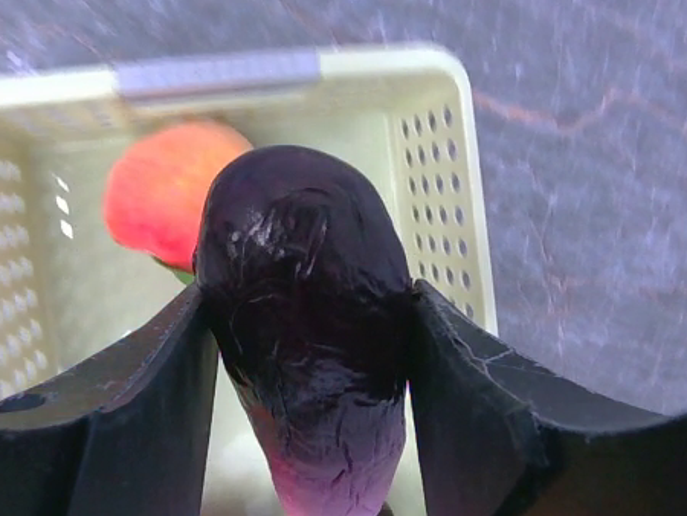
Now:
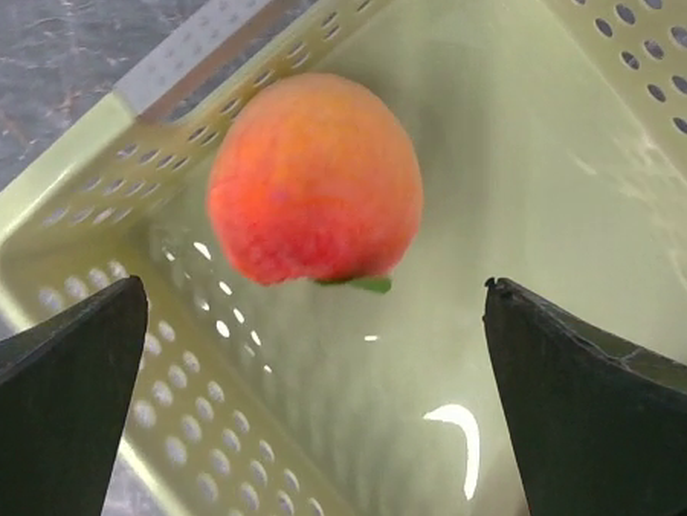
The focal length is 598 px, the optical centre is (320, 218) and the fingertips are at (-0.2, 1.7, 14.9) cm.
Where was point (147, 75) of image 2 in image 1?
[140, 75]
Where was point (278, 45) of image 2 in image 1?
[228, 104]
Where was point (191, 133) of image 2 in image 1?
[136, 118]
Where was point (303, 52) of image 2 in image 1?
[239, 115]
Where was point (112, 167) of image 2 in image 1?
[73, 110]
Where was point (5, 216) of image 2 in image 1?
out of view
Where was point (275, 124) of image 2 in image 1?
[195, 148]
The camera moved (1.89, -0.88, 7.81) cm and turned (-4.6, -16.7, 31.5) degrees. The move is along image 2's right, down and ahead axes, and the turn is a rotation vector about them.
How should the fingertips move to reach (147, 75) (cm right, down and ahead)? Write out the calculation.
In image 1: (140, 75)
Lens distortion: small
Corrected for the turn = (140, 75) rotated by (4.6, 16.7, -31.5) degrees = (252, 101)
Parallax in x = 252 − 147 = 105 px
Pixels from centre = 252 − 320 = -68 px
Depth = (focal length × move right − pixels from centre × move ahead) ÷ parallax = (598 × 1.89 − (-68) × 7.81) ÷ 105 = (1130.22 − (-531.08)) ÷ 105 = 1661.3 ÷ 105 = 15.8 cm
Right of the camera = (x − centre x) × depth ÷ focal length = (147 − 320) × 15.8 ÷ 598 = -4.6 cm
Down from the camera = (y − centre y) × depth ÷ focal length = (75 − 218) × 15.8 ÷ 598 = -3.8 cm
From the fingertips = (right, down, depth) − fingertips = (-4.6, -3.8, 15.8) − (-0.2, 1.7, 14.9) = (-4.4, -5.5, 0.9) cm
Is that point where the fingertips would close? no
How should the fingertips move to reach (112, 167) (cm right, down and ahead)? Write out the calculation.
In image 1: (73, 110)
Lens distortion: small
Corrected for the turn = (73, 110) rotated by (4.6, 16.7, -31.5) degrees = (221, 163)
Parallax in x = 221 − 112 = 109 px
Pixels from centre = 221 − 320 = -99 px
Depth = (focal length × move right − pixels from centre × move ahead) ÷ parallax = (598 × 1.89 − (-99) × 7.81) ÷ 109 = (1130.22 − (-773.19)) ÷ 109 = 1903.41 ÷ 109 = 17.5 cm
Right of the camera = (x − centre x) × depth ÷ focal length = (112 − 320) × 17.5 ÷ 598 = -6.1 cm
Down from the camera = (y − centre y) × depth ÷ focal length = (167 − 218) × 17.5 ÷ 598 = -1.5 cm
From the fingertips = (right, down, depth) − fingertips = (-6.1, -1.5, 17.5) − (-0.2, 1.7, 14.9) = (-5.9, -3.2, 2.6) cm
Is that point where the fingertips would close? no
